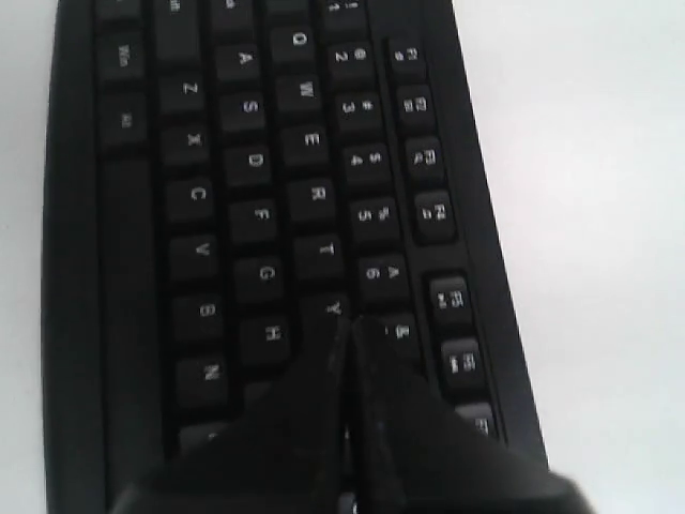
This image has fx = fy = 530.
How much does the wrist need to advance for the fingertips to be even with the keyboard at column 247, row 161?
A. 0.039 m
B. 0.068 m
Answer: B
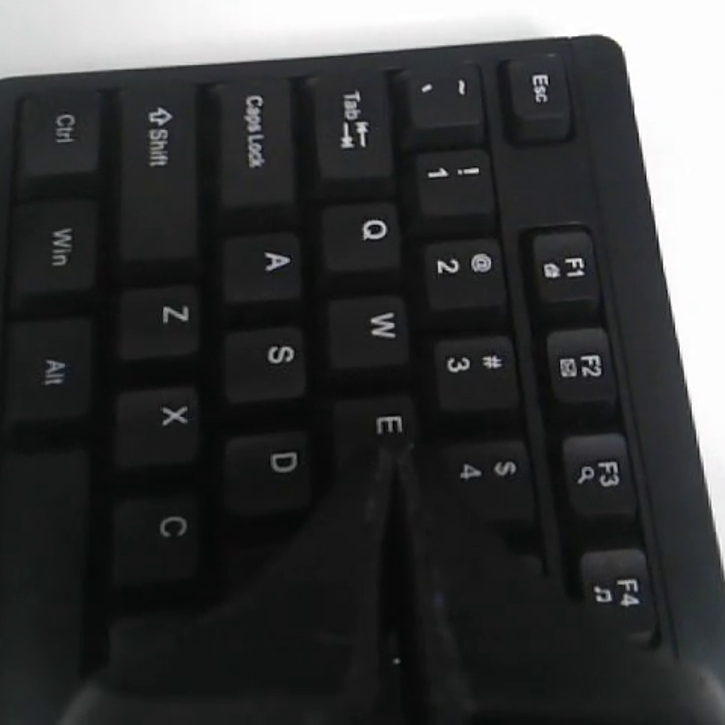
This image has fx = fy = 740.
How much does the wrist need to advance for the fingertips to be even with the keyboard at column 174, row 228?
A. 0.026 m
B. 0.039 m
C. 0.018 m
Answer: B
